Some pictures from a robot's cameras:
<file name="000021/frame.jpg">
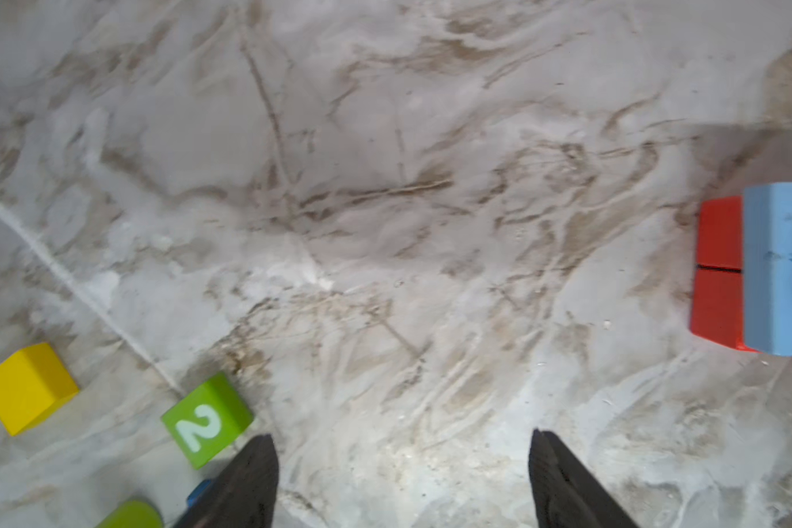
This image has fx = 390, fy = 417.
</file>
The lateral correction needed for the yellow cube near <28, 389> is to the left.
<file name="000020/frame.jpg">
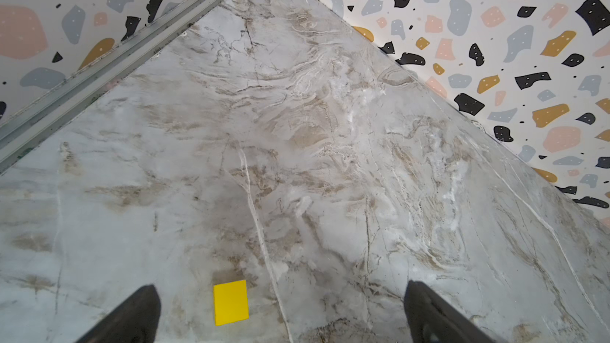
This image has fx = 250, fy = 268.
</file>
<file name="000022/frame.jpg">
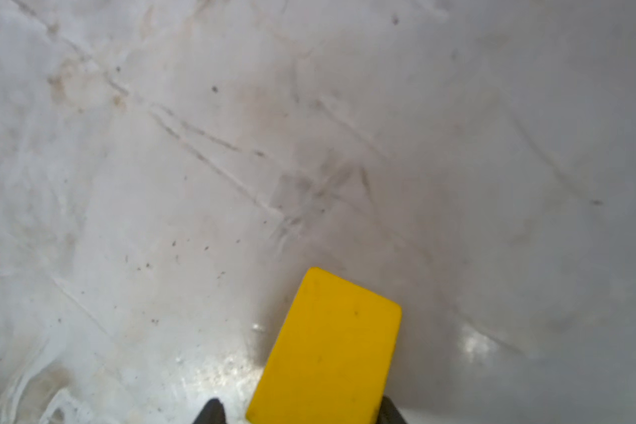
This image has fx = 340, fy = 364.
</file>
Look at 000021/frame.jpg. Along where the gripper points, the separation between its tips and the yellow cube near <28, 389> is 8 centimetres.
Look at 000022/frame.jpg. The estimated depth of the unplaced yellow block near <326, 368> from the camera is 8 centimetres.
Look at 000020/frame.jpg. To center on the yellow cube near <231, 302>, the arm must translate left.
